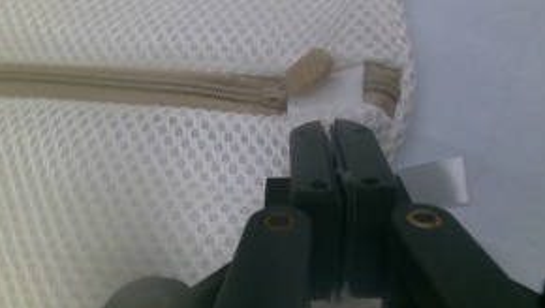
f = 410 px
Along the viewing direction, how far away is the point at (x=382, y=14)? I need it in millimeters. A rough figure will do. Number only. 143
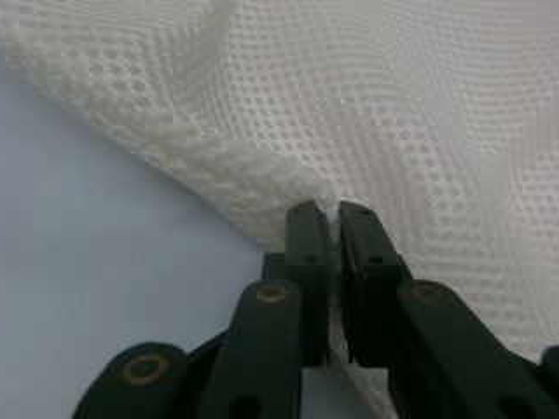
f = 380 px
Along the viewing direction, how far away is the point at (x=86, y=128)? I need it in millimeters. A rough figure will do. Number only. 144
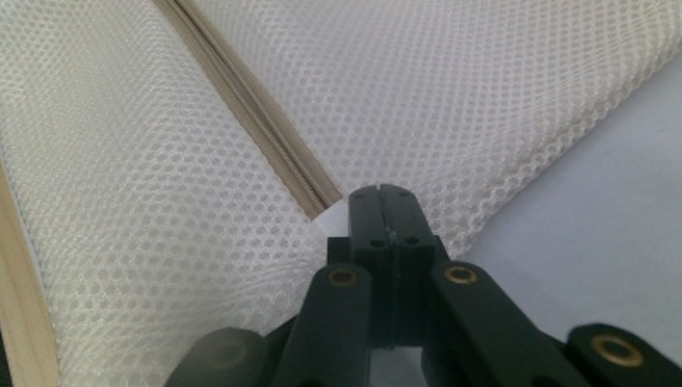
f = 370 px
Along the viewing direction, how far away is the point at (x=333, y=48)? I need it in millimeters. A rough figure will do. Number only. 198
